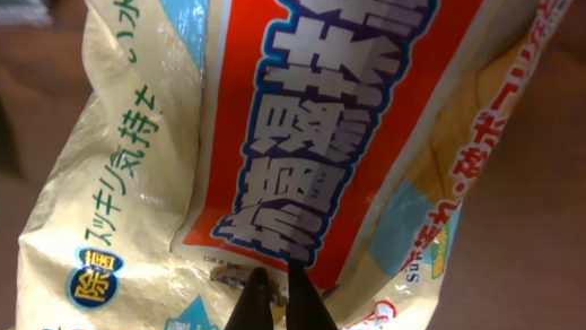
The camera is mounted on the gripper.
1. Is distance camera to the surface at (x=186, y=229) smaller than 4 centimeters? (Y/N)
N.
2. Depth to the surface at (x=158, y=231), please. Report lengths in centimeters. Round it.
Approximately 9 centimeters.
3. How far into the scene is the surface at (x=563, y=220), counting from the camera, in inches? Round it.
It's roughly 5 inches from the lens.
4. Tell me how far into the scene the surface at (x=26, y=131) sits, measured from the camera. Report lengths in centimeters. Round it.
It's roughly 12 centimeters from the lens.
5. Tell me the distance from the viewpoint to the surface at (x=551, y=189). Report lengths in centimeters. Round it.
Its depth is about 12 centimeters.
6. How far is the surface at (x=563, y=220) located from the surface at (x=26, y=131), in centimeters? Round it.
18 centimeters
